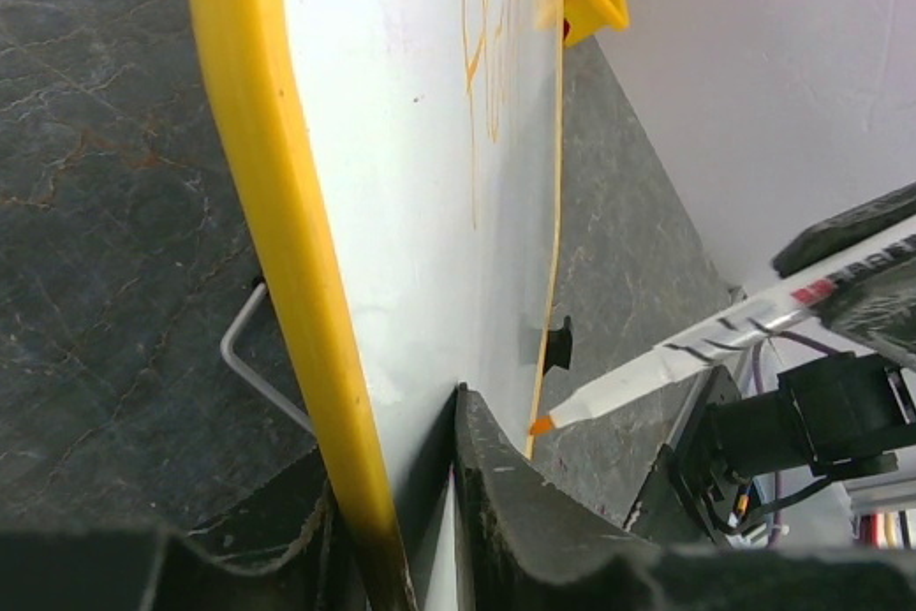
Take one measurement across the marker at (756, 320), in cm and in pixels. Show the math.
True size ≈ 1.0 cm
Endpoints: (745, 299), (765, 338)
Apparent size = √((765 - 745)² + (338 - 299)²) = 44 px
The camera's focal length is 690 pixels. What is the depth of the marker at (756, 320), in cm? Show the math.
Distance = focal length · true size / apparent size = 690 · 1.0 / 44 = 15.7 cm
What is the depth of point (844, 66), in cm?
67.0
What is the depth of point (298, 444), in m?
0.28
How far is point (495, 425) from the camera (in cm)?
13.5
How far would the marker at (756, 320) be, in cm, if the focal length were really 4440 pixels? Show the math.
Distance = focal length · true size / apparent size = 4440 · 1.0 / 44 = 100.9 cm
